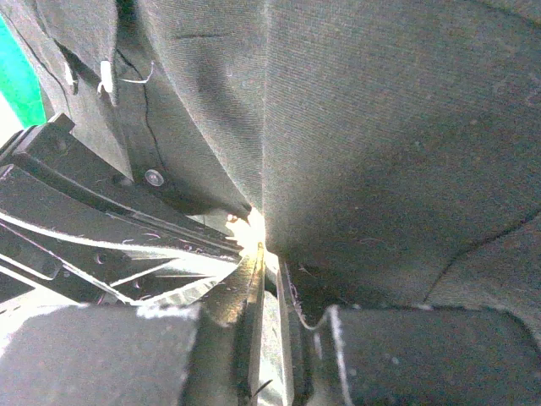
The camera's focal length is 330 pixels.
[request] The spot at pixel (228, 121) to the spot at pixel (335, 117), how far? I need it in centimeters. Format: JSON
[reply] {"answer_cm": 5.4}
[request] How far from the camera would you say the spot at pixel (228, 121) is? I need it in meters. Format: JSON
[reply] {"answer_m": 0.115}
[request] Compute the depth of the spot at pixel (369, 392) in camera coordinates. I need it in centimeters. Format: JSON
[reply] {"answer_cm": 3.4}
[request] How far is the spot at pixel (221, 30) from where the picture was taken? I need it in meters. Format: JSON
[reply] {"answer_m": 0.101}
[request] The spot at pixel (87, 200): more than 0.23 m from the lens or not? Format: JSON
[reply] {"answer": false}
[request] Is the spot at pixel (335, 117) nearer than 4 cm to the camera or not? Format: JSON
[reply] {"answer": false}
